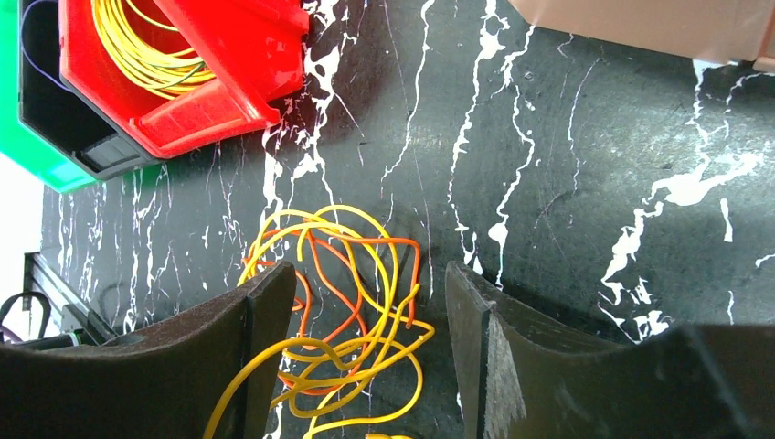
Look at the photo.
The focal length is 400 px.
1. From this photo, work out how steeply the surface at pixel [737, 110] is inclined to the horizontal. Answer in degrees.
approx. 0°
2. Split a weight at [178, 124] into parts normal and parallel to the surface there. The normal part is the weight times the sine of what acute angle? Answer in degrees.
approx. 48°
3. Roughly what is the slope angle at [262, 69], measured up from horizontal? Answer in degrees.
approx. 79°
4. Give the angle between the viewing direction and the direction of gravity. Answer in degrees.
approx. 39°
